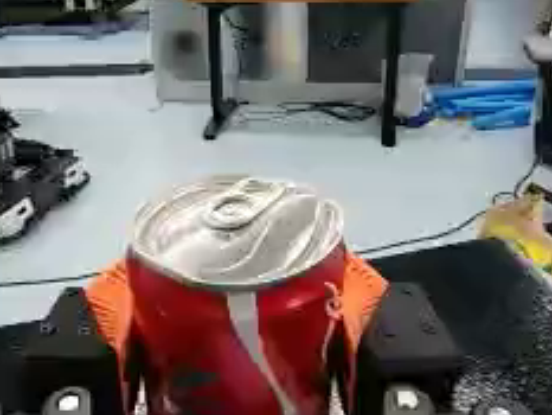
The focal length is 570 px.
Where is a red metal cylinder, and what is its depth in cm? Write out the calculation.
Location: (235, 262)
Endpoints: (145, 364), (325, 364)
Size in pixels = 325 - 145 = 180 px
Real size: about 4.7 cm
Distance from the camera = focal length * real size / size in pixels = 570 * 4.7 / 180 = 14.9 cm
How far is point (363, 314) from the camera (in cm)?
15.0
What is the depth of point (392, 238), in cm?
200.1
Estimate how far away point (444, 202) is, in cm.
220.1
